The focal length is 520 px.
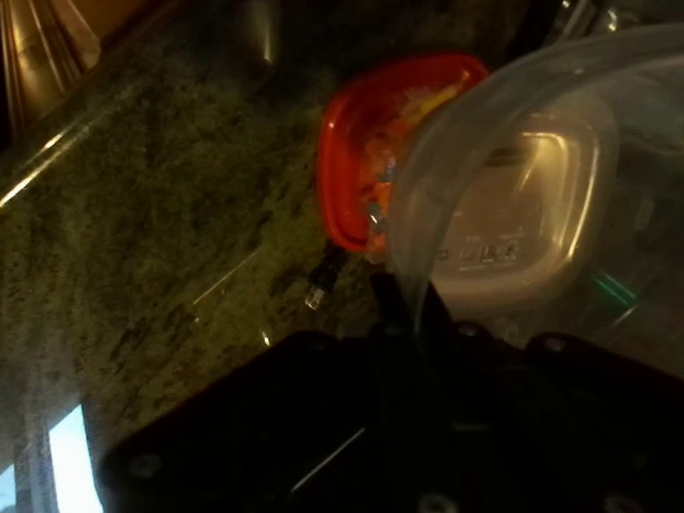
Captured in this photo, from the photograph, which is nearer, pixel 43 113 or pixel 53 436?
pixel 43 113

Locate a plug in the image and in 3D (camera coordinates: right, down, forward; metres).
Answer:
[318, 288], at (-0.022, 0.029, 0.472)

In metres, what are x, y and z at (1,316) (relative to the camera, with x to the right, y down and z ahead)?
(-0.226, 0.040, 0.331)

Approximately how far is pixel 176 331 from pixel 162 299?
36mm

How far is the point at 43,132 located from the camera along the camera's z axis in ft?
0.97

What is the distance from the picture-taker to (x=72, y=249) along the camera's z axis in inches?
13.11

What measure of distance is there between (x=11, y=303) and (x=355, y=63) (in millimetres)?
286

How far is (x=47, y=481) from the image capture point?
42.6 cm

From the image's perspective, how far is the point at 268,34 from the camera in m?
0.33

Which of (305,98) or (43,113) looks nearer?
(43,113)

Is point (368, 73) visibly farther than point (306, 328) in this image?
No

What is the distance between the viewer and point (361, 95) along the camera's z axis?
37.7 cm

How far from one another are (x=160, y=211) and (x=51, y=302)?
9.7cm

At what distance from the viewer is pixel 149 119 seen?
31.7 centimetres

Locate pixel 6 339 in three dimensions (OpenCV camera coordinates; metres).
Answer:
(-0.230, 0.057, 0.341)

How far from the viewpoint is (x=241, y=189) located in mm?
378

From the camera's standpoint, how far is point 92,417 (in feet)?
1.36

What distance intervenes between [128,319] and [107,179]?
0.12 m
